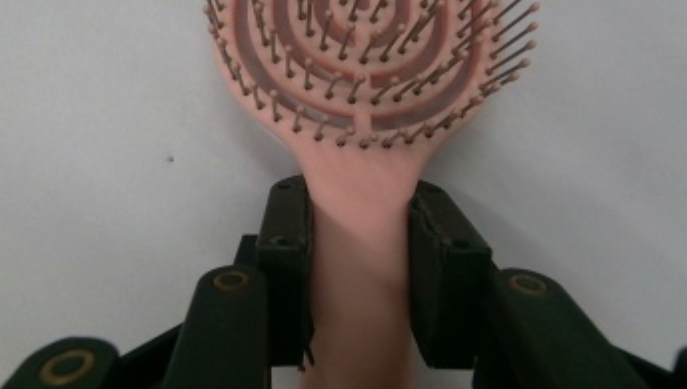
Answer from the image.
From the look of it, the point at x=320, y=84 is 0.079 m from the camera.
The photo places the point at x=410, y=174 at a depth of 0.082 m.
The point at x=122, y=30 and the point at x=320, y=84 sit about 0.062 m from each other.
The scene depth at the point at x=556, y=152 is 0.116 m.
